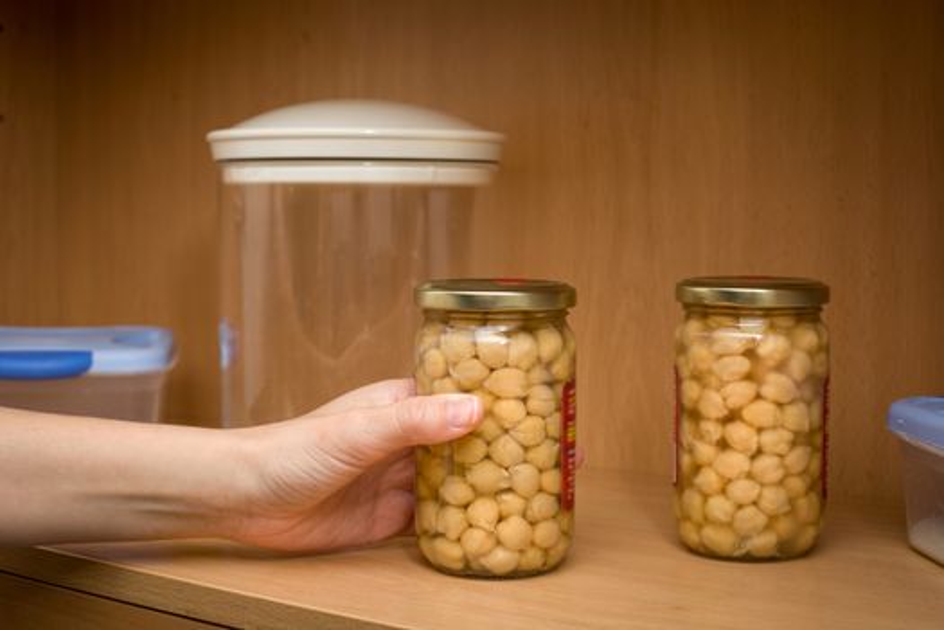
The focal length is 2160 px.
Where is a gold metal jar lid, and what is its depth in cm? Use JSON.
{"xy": [495, 296], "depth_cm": 98.8}
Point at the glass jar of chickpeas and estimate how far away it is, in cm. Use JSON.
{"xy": [513, 438], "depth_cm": 99.8}
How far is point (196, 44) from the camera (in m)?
1.45
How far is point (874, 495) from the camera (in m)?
1.18
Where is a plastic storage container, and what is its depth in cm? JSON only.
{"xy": [335, 245], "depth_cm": 126.6}
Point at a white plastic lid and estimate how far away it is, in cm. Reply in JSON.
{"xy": [355, 144], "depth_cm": 115.9}
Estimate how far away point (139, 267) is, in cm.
151.1
